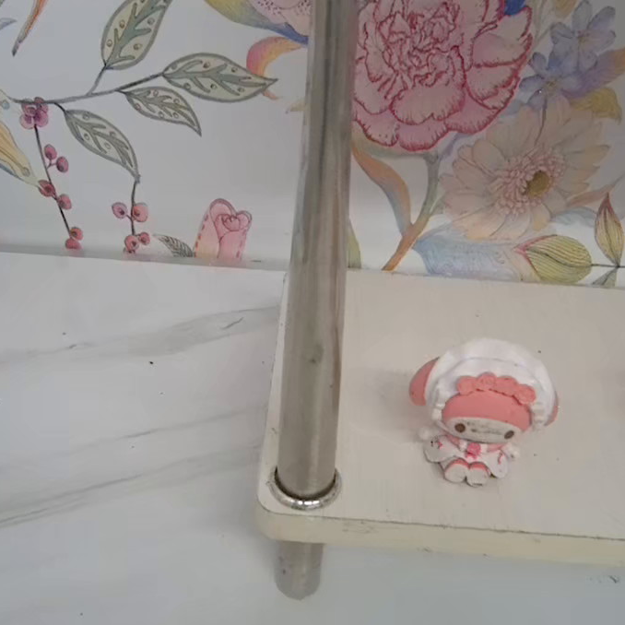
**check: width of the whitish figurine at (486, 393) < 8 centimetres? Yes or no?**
Yes.

